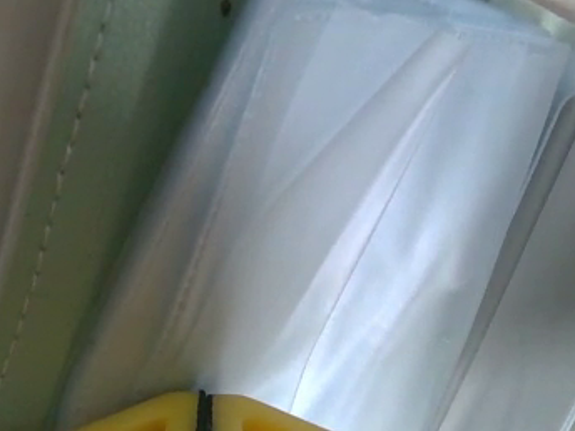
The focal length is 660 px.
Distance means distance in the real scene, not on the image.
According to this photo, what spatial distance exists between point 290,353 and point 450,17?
0.052m

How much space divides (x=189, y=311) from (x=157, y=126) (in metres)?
0.026

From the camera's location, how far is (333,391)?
0.109m

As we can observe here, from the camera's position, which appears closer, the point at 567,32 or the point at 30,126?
the point at 30,126

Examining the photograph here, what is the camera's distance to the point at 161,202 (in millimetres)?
76

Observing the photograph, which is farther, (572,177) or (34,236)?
(572,177)

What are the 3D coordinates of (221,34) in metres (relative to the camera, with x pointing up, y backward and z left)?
(0.020, -0.073, 0.007)

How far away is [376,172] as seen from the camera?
93 millimetres

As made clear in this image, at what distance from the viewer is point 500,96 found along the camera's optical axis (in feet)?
0.334

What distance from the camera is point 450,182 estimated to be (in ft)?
0.341

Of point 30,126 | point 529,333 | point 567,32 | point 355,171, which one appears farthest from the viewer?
point 529,333

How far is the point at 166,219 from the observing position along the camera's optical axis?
77mm

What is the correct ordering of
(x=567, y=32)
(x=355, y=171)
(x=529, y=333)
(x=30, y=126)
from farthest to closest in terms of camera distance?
(x=529, y=333) > (x=567, y=32) > (x=355, y=171) > (x=30, y=126)

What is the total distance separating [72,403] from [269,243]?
32 mm

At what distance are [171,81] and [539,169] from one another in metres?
0.072

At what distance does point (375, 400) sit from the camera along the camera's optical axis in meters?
0.117

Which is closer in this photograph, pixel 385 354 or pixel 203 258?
pixel 203 258

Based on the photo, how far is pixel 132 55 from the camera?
0.217 ft

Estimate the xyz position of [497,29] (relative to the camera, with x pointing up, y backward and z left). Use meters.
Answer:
(0.026, -0.095, -0.029)

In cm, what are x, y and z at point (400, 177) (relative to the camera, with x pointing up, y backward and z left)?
(0.5, -9.7, -1.6)

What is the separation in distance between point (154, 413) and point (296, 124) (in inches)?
1.58

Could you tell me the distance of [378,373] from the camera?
0.375 ft
